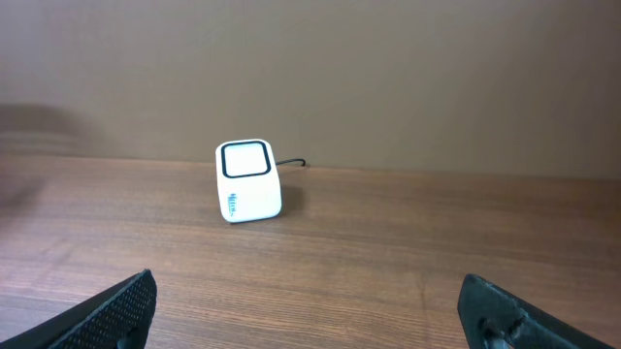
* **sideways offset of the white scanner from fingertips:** left by 88 millimetres
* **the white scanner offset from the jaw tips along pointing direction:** 342 millimetres
